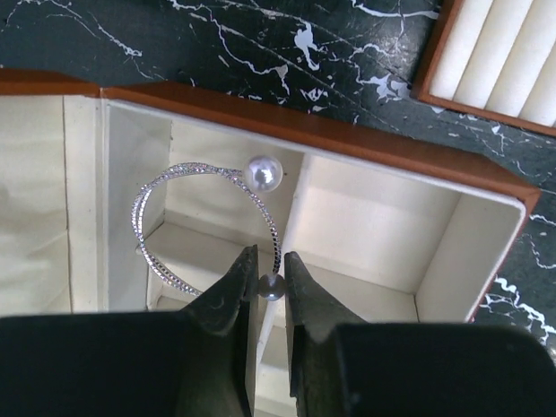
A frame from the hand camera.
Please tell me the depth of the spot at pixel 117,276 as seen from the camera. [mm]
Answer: 182 mm.
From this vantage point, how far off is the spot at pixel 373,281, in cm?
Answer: 20.8 cm.
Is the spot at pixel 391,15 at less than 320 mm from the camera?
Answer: Yes.
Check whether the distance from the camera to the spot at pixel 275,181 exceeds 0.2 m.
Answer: No.
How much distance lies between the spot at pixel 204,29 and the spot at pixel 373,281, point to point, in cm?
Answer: 16.8 cm.
